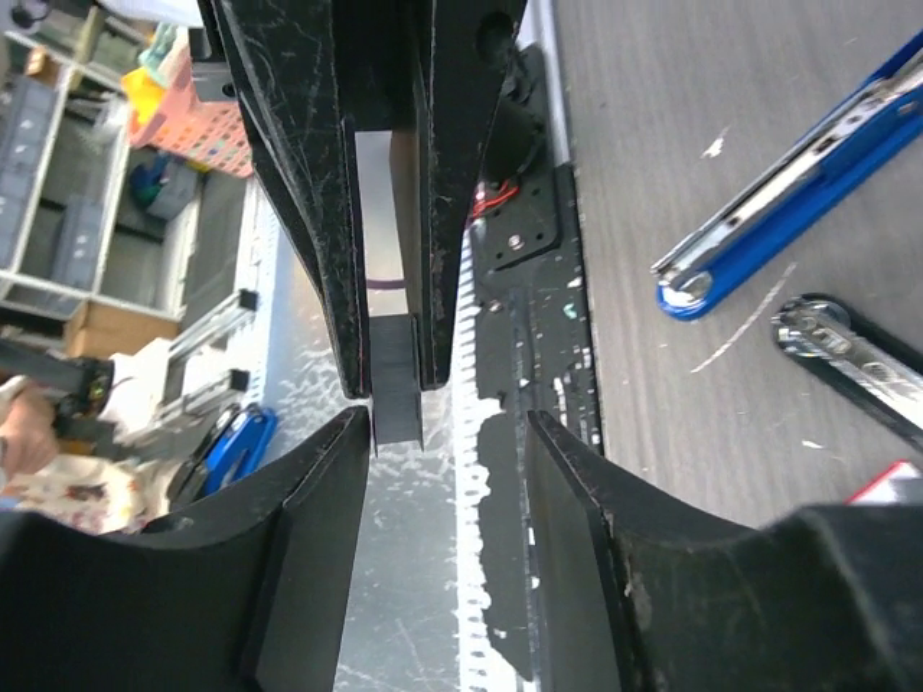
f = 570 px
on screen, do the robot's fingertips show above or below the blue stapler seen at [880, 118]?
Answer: In the picture, the robot's fingertips are below the blue stapler seen at [880, 118].
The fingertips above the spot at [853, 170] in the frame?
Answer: No.
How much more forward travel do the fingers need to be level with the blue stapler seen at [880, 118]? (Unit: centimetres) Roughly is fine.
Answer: Close to 18 cm.
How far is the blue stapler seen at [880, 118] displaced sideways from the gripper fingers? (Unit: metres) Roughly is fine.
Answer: Should be 0.21 m right.
